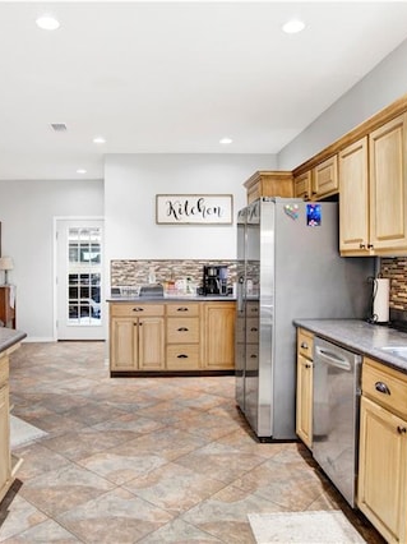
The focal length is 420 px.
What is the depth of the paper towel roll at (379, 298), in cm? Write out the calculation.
Edges: (381, 278), (380, 323)
Physical size ≈ 30.3 cm
Apparent size = √((381 − 380)² + (323 − 278)²) = 45 px
Distance = focal length × physical size ÷ apparent size = 420 × 30.3 ÷ 45 = 282.8 cm
